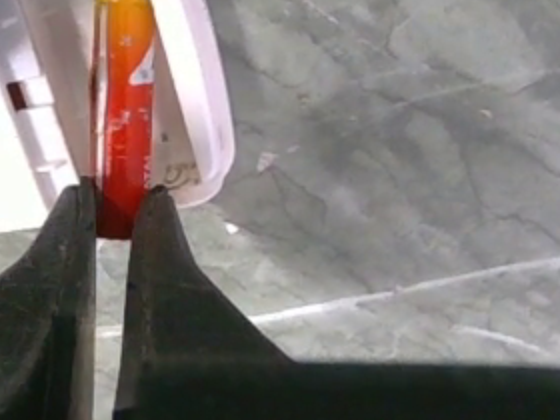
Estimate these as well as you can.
### depth check: the spot at x=59, y=307 beyond the spot at x=513, y=125?
no

### what is distance of the spot at x=235, y=95 to the camera
[millimetres] Tell me briefly.
Roughly 158 millimetres from the viewpoint.

### Let me check the distance from the spot at x=235, y=95 to the spot at x=59, y=307. [millimetres] Answer in a sentence.
That's roughly 74 millimetres.

### Depth-wise, which is further back, the spot at x=263, y=113 or the spot at x=135, y=291? Tell me briefly.
The spot at x=263, y=113.

### How far apart are the spot at x=263, y=113 and the spot at x=141, y=247 in real space, point to point? [millimetres] Tell me briefly.
Somewhere around 54 millimetres.

### distance the spot at x=163, y=235 and the spot at x=513, y=125
[millimetres] Tell me briefly.
About 72 millimetres apart.

